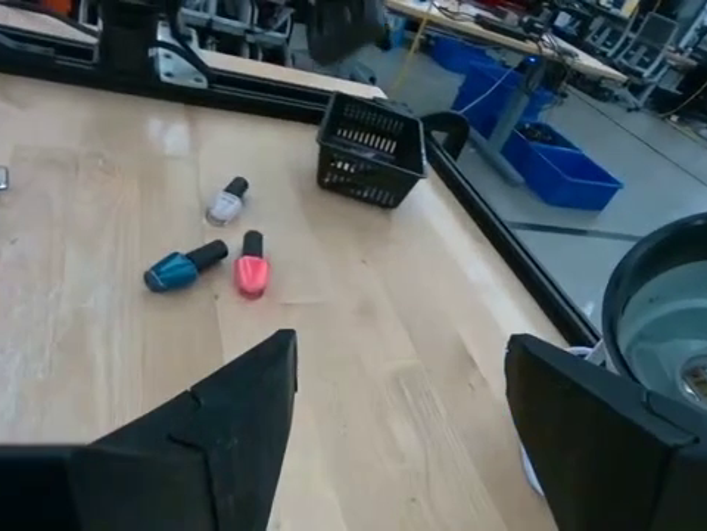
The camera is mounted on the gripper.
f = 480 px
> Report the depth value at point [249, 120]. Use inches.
It's roughly 21.8 inches from the lens.
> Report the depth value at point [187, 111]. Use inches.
It's roughly 20.5 inches from the lens.
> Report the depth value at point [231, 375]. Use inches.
It's roughly 3.2 inches from the lens.
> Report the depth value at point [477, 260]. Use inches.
It's roughly 18.9 inches from the lens.
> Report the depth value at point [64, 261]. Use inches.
It's roughly 12.1 inches from the lens.
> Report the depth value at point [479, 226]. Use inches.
It's roughly 20.9 inches from the lens.
